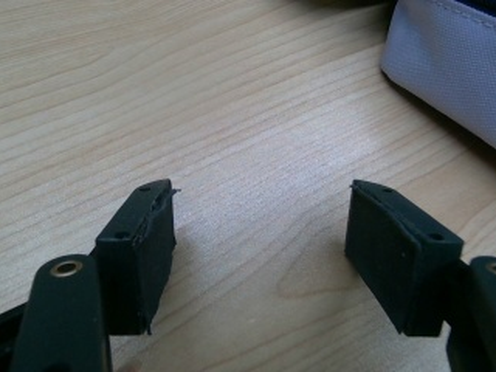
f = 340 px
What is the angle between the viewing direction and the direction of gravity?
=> About 30°
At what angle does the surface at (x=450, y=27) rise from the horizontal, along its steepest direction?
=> About 72°
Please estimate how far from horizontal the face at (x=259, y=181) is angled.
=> About 0°
